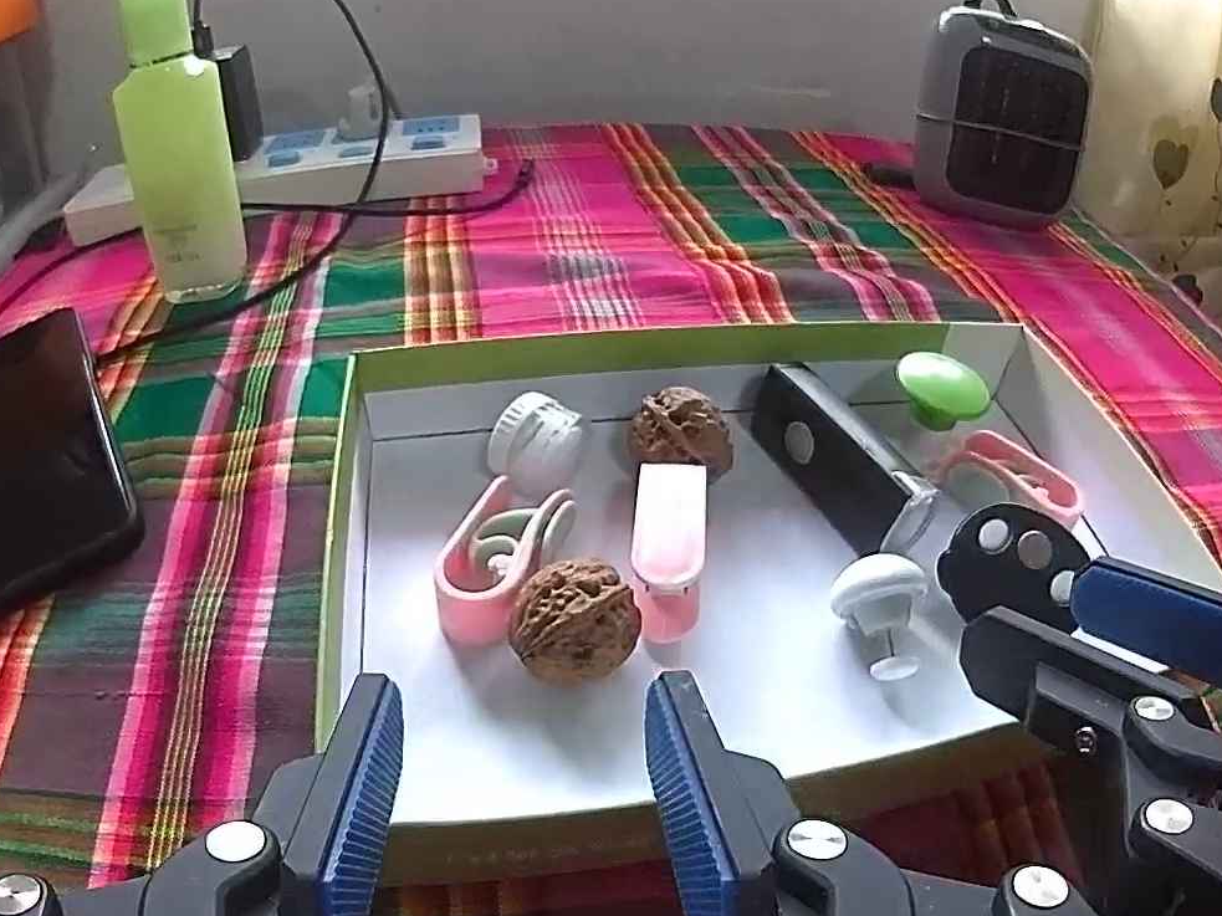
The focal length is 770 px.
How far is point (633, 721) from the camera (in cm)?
17.3
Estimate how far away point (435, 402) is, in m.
0.236
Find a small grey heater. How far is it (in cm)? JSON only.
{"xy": [1002, 106], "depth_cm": 34.0}
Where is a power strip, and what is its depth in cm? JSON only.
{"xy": [435, 151], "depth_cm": 38.6}
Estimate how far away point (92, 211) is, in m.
0.381
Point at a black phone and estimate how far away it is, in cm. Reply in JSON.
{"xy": [35, 499], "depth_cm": 21.9}
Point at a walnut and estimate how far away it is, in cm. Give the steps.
Pixel: (573, 628)
Opposite edges: (509, 637), (635, 606)
Size in the image = √((635 - 509)² + (637 - 606)²) = 130 px
True size ≈ 2.9 cm
Distance = focal length × true size / size in the image = 770 × 2.9 / 130 = 17.2 cm
